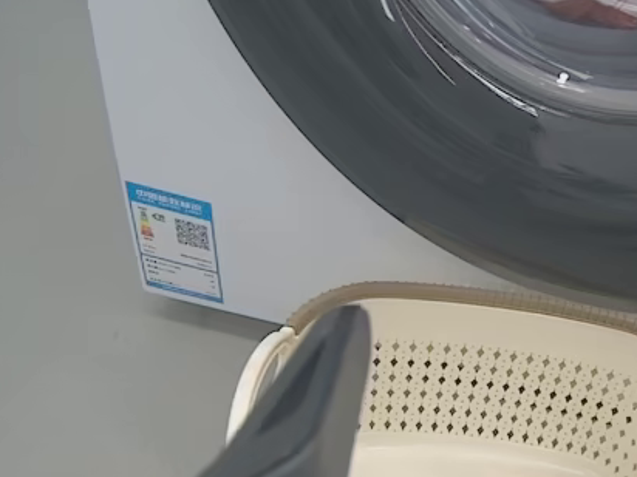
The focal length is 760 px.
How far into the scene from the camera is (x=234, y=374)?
0.621m

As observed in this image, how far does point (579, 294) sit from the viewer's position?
1.204ft

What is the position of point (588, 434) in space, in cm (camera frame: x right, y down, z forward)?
(19.0, 14.4, 52.6)

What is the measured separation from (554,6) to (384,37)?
10.7 cm

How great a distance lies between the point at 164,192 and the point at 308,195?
0.350 ft

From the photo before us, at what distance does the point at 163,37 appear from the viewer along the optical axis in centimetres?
48.6

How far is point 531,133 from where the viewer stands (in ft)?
1.293

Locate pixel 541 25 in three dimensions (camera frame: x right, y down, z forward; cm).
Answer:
(12.4, -12.1, 41.7)

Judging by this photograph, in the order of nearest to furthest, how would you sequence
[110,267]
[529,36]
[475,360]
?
[529,36], [475,360], [110,267]

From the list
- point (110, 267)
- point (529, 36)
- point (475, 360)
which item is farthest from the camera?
point (110, 267)

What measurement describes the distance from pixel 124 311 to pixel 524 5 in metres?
0.409

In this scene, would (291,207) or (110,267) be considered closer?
(291,207)

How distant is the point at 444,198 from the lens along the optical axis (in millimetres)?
394

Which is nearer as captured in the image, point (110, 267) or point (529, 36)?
point (529, 36)

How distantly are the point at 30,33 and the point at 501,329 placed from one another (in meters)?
0.740

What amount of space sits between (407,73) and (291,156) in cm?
11.7

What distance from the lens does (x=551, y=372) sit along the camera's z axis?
1.672ft

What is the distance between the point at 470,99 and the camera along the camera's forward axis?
409 millimetres

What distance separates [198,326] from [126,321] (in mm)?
54

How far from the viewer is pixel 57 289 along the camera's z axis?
0.691 m

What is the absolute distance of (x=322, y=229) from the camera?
540 millimetres

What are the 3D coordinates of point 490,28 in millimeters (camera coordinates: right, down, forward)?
(94, -117, 415)
